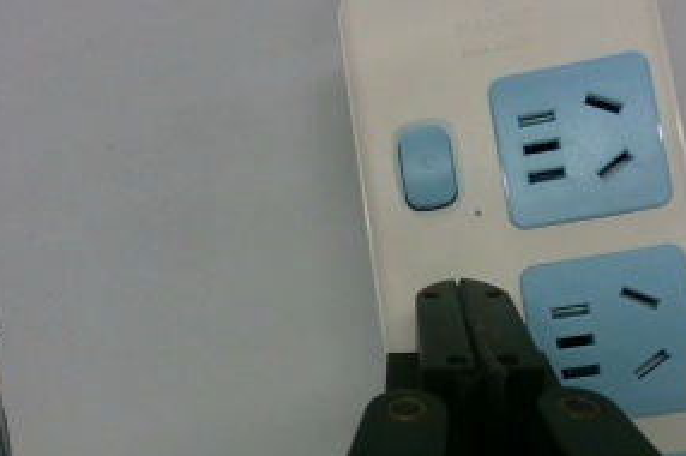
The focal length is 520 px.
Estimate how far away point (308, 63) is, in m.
0.152
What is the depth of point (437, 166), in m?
0.114
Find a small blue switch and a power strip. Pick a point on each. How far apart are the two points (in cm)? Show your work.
Small blue switch: pixel (425, 150), depth ≈ 11.4 cm
Power strip: pixel (524, 164), depth ≈ 11.2 cm
Gap in the image plane ≈ 2.1 cm
Depth gap = 11.4 − 11.2 = 0.2 cm
Straight-line distance = √(gap in the image plane² + depth gap²) = √(2.1² + 0.2²) = 2.1 cm
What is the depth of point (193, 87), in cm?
15.6
